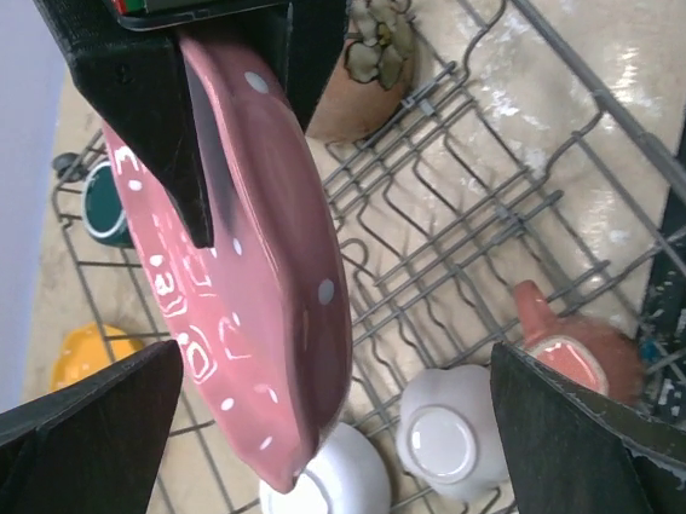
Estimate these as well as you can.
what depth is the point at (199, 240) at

0.17 meters

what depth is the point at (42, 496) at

0.08 meters

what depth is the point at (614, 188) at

0.34 meters

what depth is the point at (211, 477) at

0.53 meters

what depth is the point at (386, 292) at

0.43 meters

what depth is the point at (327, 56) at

0.15 meters

